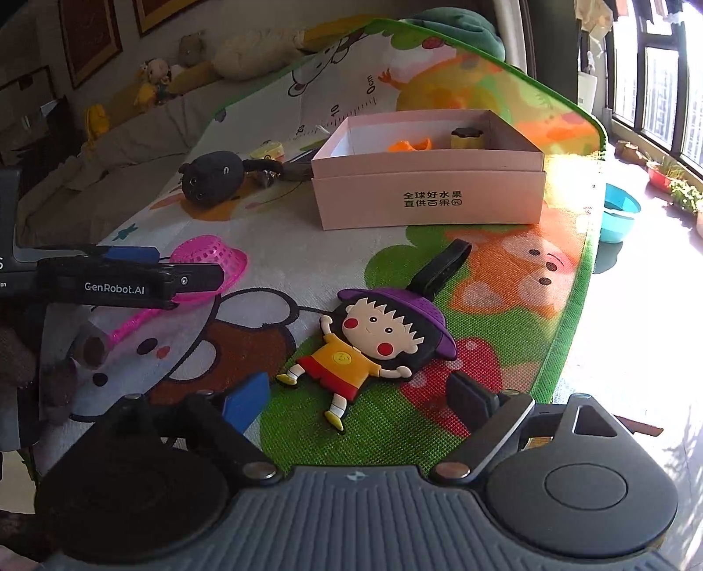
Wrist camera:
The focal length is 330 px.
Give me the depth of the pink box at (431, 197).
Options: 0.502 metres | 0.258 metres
0.258 metres
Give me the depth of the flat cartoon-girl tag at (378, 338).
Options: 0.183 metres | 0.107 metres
0.183 metres
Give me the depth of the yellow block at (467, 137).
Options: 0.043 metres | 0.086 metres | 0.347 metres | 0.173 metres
0.347 metres
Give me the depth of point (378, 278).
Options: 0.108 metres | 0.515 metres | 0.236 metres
0.236 metres
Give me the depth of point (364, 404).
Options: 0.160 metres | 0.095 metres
0.160 metres
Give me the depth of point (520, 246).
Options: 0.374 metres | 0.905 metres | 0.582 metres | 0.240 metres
0.240 metres
